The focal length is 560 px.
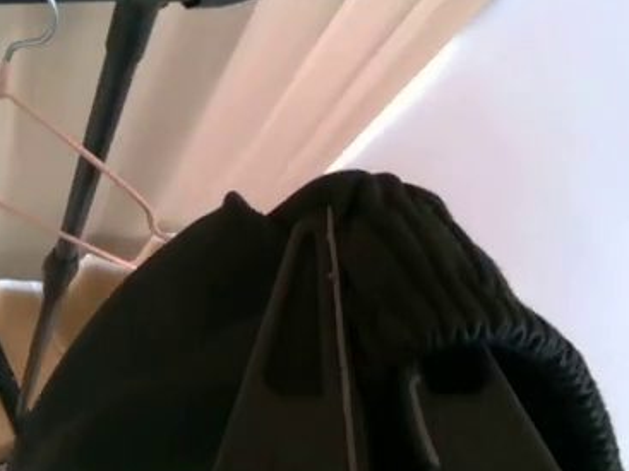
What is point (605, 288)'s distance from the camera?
1122 millimetres

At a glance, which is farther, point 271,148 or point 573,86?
point 271,148

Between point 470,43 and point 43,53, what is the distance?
0.88 metres

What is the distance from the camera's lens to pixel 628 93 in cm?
100.4

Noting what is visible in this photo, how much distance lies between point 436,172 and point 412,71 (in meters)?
0.24

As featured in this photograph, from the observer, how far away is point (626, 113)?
1.01 m

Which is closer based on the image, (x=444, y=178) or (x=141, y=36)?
(x=141, y=36)

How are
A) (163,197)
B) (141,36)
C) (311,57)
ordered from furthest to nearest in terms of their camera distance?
(163,197) → (311,57) → (141,36)

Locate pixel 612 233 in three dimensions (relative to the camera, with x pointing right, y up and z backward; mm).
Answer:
(581, 2, -1084)

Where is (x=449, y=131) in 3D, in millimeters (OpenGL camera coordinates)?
(320, 242, -1316)

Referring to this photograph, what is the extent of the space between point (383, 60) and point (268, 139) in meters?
0.29

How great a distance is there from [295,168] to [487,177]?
50.6 cm

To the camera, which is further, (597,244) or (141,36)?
(597,244)

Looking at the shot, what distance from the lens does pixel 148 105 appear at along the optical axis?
885 millimetres

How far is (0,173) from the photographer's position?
863 mm

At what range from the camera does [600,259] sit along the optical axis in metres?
1.11

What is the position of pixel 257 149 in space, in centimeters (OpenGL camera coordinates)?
(-12.2, 19.0, -126.2)

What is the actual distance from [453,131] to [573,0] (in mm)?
363

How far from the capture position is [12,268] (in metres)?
1.20

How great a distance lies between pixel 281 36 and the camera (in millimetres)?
902

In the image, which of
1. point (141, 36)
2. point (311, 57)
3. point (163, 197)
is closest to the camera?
point (141, 36)

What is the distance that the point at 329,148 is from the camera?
150.0cm

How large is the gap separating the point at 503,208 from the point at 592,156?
0.748 feet
